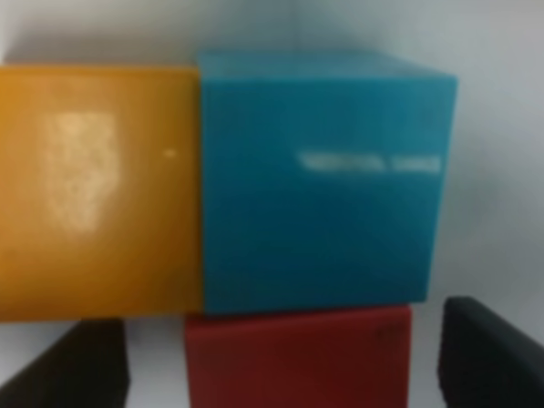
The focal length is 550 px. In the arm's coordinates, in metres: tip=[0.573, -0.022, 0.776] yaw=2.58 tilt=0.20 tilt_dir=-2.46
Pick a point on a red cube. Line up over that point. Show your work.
Red cube: pixel (296, 358)
Where the gripper would land: (269, 328)
Gap right in the image ≈ 0.003 m
Gap up in the image ≈ 0.003 m
Image right, in the arm's axes = (cos(yaw), sin(yaw)) = (cos(2.58), sin(2.58)) = (-0.846, 0.533)
Image up, in the arm's axes = (-sin(yaw), cos(yaw)) = (-0.533, -0.846)
Move = gap right · image right + gap up · image up = 0.003 · (-0.846, 0.533) + 0.003 · (-0.533, -0.846) = (-0.004, -0.001) m
Target = tip + move = (0.573, -0.022) + (-0.004, -0.001) = (0.569, -0.023) m
Distance to move = √((-0.004)² + (-0.001)²) = 0.004 m
Already lined up (within 0.02 m)? 0.004 < 0.02, so yes
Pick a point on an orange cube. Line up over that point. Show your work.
Orange cube: pixel (73, 189)
Where the gripper would land: (269, 328)
Gap right in the image ≈ -0.035 m
Gap up in the image ≈ 0.036 m
Image right, in the arm's axes = (cos(yaw), sin(yaw)) = (cos(2.58), sin(2.58)) = (-0.846, 0.533)
Image up, in the arm's axes = (-sin(yaw), cos(yaw)) = (-0.533, -0.846)
Move = gap right · image right + gap up · image up = -0.035 · (-0.846, 0.533) + 0.036 · (-0.533, -0.846) = (0.010, -0.049) m
Target = tip + move = (0.573, -0.022) + (0.010, -0.049) = (0.583, -0.071) m
Distance to move = √(0.010² + (-0.049)²) = 0.050 m
Already lined up (within 0.02 m)? 0.050 ≥ 0.02, so no
